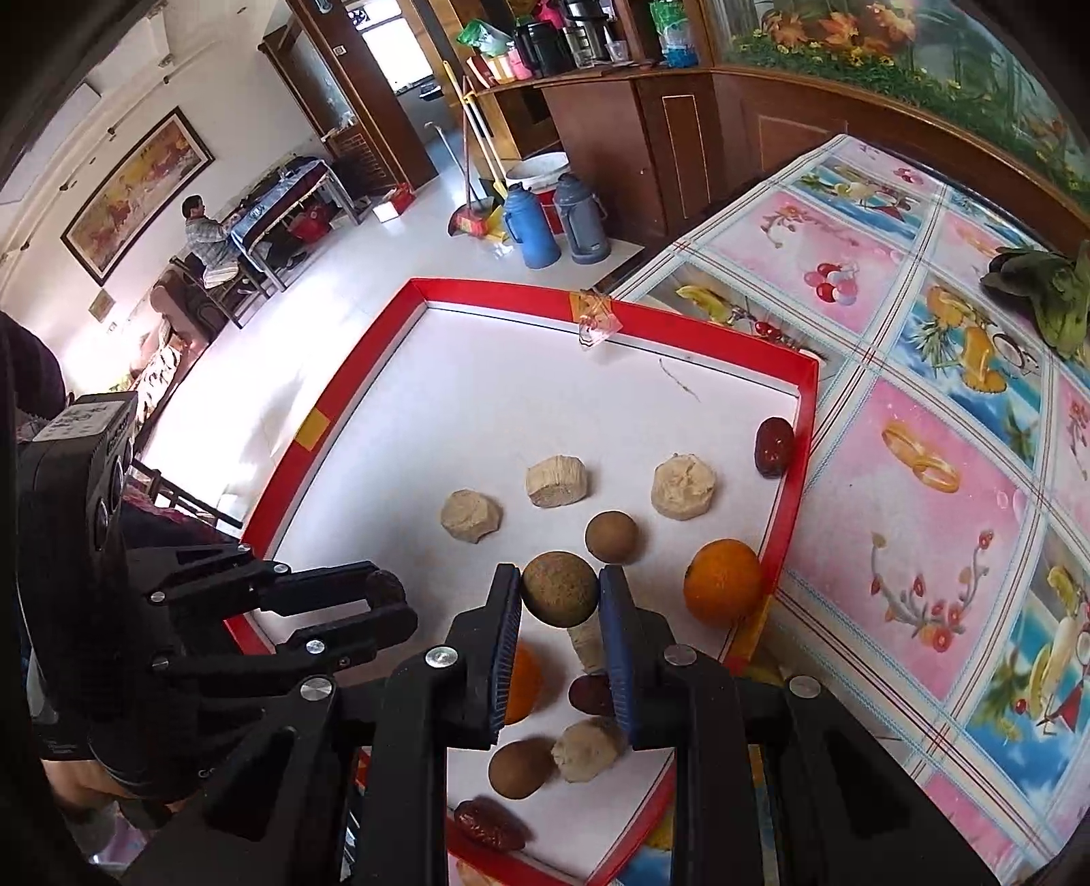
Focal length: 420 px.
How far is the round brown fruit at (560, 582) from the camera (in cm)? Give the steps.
Real size ~ 2.2 cm
Opposite edges: (560, 551), (560, 627)
Apparent size = 627 - 551 = 76 px
Distance from the camera = focal length * real size / apparent size = 420 * 2.2 / 76 = 12.2 cm
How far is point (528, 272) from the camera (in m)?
1.62
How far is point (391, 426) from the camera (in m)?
0.24
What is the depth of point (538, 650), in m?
0.17
